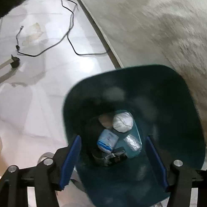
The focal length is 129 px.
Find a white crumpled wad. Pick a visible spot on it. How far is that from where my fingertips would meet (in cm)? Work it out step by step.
Where the fingertips would meet: pixel (111, 137), depth: about 13.1 cm
White crumpled wad: pixel (122, 121), depth: about 42.8 cm
Forward = object depth - fingertip depth = 42.8 - 13.1 = 29.7 cm
Right of the fingertips: about 3.7 cm
Down from the fingertips: about 2.4 cm
Distance = sqrt(forward^2 + right^2 + down^2) = sqrt(29.7^2 + 3.7^2 + 2.4^2) = 30.0 cm
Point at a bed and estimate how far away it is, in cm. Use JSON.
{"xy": [186, 27], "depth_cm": 15.3}
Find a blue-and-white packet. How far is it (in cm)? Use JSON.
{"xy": [107, 140], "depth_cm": 40.1}
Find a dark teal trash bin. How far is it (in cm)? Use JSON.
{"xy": [180, 95], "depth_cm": 22.6}
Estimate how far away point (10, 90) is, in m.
0.417
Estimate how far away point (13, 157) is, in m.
0.359
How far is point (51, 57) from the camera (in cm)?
48.4
